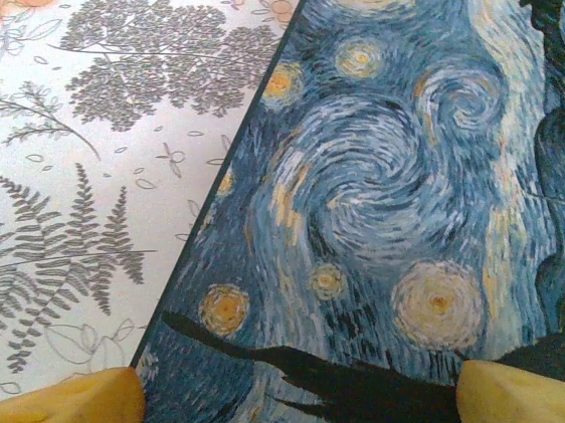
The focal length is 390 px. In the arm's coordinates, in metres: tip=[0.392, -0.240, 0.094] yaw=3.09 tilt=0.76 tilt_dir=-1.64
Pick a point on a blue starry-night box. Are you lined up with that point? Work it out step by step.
Blue starry-night box: pixel (387, 201)
Where the gripper would land, going straight down: (297, 384)
Error right in the image ≈ 0.025 m
Error up in the image ≈ 0.047 m
Image right, in the arm's axes = (cos(yaw), sin(yaw)) = (cos(3.09), sin(3.09)) = (-0.999, 0.052)
Image up, in the arm's axes = (-sin(yaw), cos(yaw)) = (-0.052, -0.999)
Move = error right × image right + error up × image up = 0.025 × (-0.999, 0.052) + 0.047 × (-0.052, -0.999) = (-0.027, -0.046) m
Goal = tip + move = (0.392, -0.240) + (-0.027, -0.046) = (0.365, -0.286) m
Length of the move = √((-0.027)² + (-0.046)²) = 0.053 m
Lined up (within 0.02 m)? 0.053 ≥ 0.02, so no
